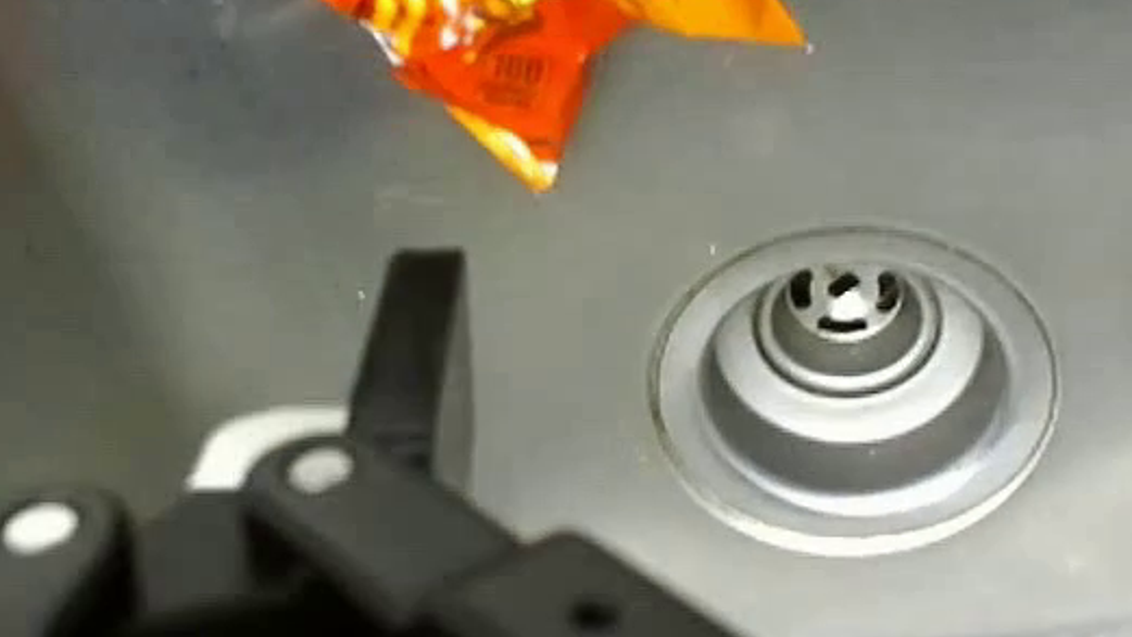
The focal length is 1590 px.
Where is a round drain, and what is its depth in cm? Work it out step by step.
Location: (857, 361)
Opposite edges: (655, 390), (1052, 390)
Apparent span = 1052 − 655 = 397 px
Real span ≈ 11.4 cm
Distance from the camera = focal length × real span ÷ apparent span = 1590 × 11.4 ÷ 397 = 45.7 cm
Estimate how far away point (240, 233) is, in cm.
43.1
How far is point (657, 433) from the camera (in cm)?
46.8
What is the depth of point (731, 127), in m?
0.411
